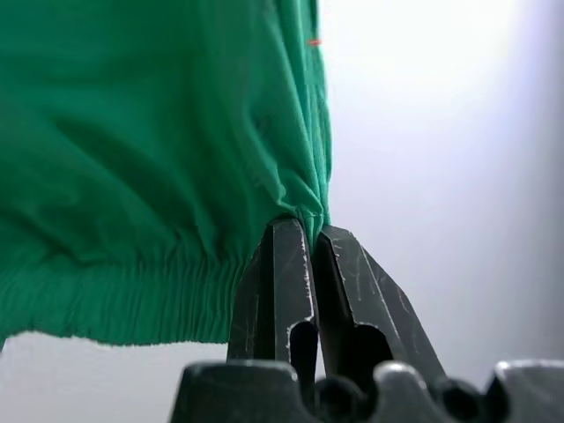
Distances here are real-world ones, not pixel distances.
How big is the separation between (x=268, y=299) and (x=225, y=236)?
0.054 m

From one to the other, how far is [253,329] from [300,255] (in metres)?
0.018

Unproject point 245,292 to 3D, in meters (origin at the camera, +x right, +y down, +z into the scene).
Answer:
(-0.007, 0.016, 0.069)

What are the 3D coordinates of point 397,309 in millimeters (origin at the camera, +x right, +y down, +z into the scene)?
(22, 19, 65)

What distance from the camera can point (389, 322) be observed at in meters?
0.062

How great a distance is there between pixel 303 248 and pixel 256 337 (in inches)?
0.86

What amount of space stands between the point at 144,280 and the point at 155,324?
1.6 centimetres

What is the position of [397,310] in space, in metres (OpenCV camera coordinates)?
(0.022, 0.019, 0.065)

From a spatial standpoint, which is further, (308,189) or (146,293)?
(146,293)

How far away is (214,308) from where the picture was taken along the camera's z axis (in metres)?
0.112

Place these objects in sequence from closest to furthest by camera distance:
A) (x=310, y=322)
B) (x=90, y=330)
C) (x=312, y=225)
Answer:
(x=310, y=322) → (x=312, y=225) → (x=90, y=330)

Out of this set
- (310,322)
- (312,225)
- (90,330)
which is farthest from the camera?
(90,330)

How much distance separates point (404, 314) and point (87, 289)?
106 mm

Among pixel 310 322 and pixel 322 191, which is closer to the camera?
pixel 310 322

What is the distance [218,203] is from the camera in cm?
11.3

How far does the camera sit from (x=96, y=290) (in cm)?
11.9

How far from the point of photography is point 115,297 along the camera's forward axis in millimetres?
118

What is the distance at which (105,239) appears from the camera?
123mm

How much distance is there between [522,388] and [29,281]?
5.59 inches

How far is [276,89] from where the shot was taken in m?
0.088

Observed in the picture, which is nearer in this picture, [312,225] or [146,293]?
[312,225]

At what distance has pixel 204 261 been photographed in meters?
0.117

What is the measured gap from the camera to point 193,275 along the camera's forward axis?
117mm
